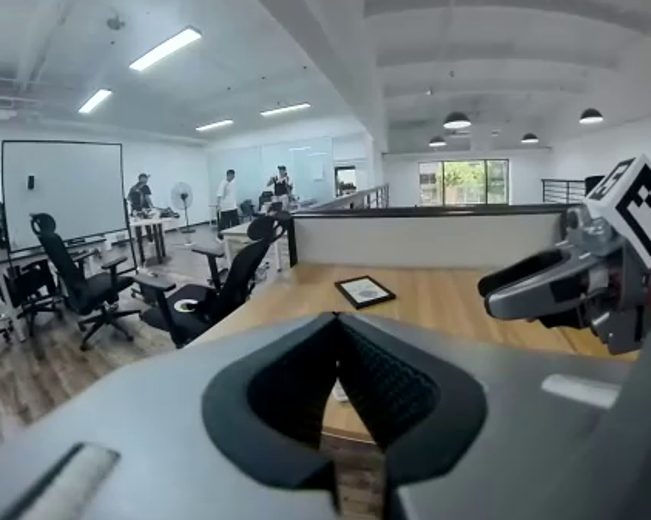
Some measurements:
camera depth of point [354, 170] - 5.59 meters
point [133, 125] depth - 3.99 meters
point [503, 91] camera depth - 3.86 meters
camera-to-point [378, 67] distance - 3.73 meters
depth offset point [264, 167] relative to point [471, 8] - 4.10 meters
